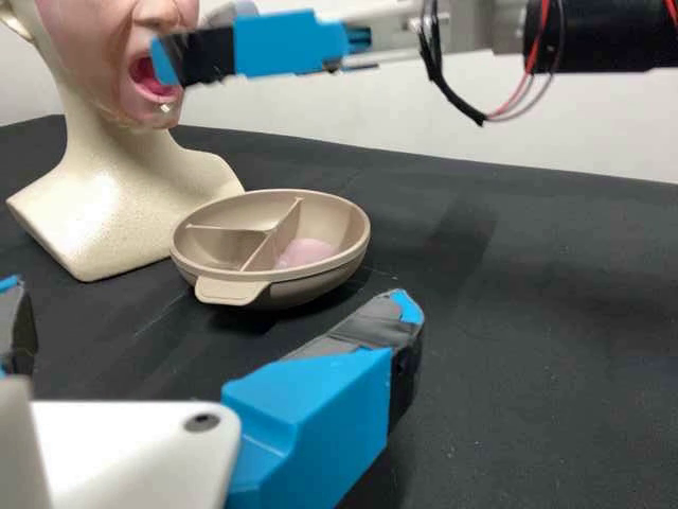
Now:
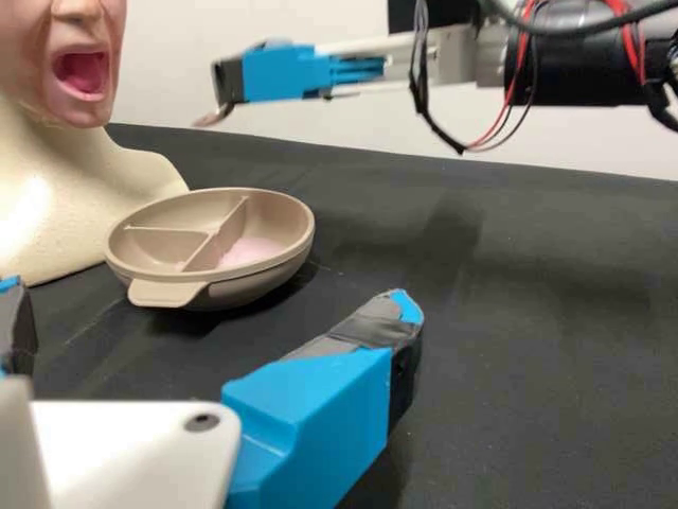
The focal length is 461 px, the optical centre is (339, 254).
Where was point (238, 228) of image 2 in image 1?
[293, 229]
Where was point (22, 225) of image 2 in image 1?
[93, 220]
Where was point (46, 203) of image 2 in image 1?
[114, 200]
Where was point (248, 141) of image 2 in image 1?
[298, 143]
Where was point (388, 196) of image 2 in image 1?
[441, 201]
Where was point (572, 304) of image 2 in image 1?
[640, 320]
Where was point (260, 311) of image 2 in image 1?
[316, 312]
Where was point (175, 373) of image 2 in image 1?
[237, 370]
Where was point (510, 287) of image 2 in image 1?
[573, 300]
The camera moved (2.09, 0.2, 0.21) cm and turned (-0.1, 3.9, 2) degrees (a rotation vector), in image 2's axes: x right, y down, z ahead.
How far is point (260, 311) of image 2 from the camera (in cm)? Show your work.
Same point in image 1: (316, 312)
Lens distortion: small
With the camera's turn undone = (316, 312) rotated by (0.1, -3.9, -2) degrees = (286, 313)
Parallax in x = 286 - 260 = 26 px
Pixels from centre = 286 - 339 = -53 px
Depth = (focal length × move right - pixels from centre × move ahead) / parallax = (461 × 2.09 - (-53) × 0.21) / 26 = (963.49 - (-11.13)) / 26 = 974.62 / 26 = 37.5 cm
